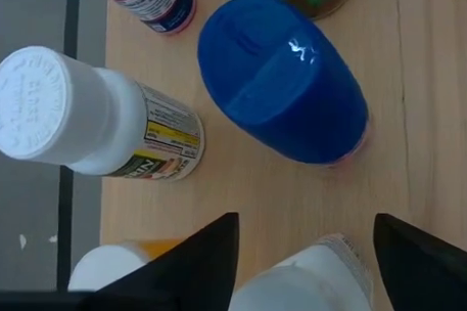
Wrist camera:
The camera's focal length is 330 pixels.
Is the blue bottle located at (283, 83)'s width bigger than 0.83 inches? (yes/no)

Yes

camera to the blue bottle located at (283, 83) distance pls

~4 inches

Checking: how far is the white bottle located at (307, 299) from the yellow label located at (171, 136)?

~4 inches

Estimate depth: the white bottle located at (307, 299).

~4 inches

